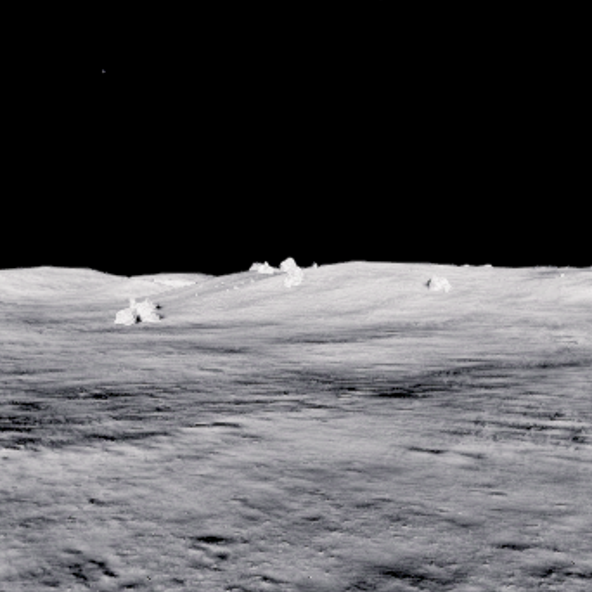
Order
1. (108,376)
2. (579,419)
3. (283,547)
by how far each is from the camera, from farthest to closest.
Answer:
(108,376) → (579,419) → (283,547)

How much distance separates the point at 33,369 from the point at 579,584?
3646 cm

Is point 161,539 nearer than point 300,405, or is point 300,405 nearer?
point 161,539

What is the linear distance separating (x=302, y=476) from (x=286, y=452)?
232cm

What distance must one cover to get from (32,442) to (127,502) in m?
7.52

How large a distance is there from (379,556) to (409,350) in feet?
112

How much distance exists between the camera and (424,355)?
40.3 m

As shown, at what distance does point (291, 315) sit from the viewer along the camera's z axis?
73.6 meters

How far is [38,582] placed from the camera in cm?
894

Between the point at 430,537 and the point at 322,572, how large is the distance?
2.53 metres

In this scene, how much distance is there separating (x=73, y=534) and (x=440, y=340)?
41870mm

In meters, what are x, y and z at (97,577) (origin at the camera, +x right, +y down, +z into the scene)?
(-3.43, 4.90, 9.08)

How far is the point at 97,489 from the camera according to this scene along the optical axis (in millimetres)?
13529

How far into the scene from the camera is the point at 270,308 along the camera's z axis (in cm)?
7936

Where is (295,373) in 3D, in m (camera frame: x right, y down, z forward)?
(-0.05, 4.94, 33.60)

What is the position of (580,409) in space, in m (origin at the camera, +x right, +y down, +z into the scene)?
(11.46, 4.70, 21.91)

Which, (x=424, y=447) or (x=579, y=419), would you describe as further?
(x=579, y=419)

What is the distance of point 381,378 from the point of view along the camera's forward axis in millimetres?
30963

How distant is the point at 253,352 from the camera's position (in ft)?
144

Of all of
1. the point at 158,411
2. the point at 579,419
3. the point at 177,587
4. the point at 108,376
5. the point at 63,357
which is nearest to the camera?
the point at 177,587

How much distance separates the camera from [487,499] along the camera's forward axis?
12.4 meters

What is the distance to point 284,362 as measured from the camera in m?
38.2

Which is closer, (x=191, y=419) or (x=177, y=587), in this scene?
(x=177, y=587)
